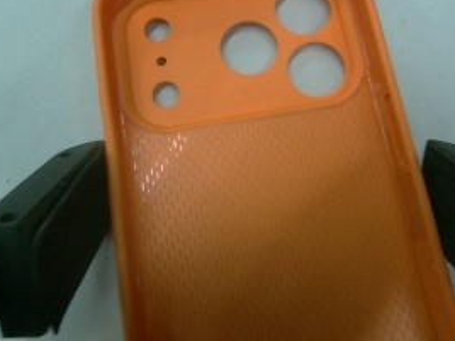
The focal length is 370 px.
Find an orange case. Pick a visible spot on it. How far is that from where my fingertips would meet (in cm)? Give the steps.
Where the fingertips would meet: pixel (259, 162), depth ≈ 11.4 cm
Orange case: pixel (279, 245), depth ≈ 8.7 cm
Ahead = object depth − fingertip depth = 8.7 − 11.4 = -2.7 cm
Right of the fingertips ≈ 0.2 cm
Down from the fingertips ≈ 1.8 cm
Distance = √(ahead² + right² + down²) = √((-2.7)² + 0.2² + 1.8²) = 3.3 cm
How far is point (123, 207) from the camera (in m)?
0.085
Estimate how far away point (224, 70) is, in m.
0.097
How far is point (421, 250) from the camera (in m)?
0.084
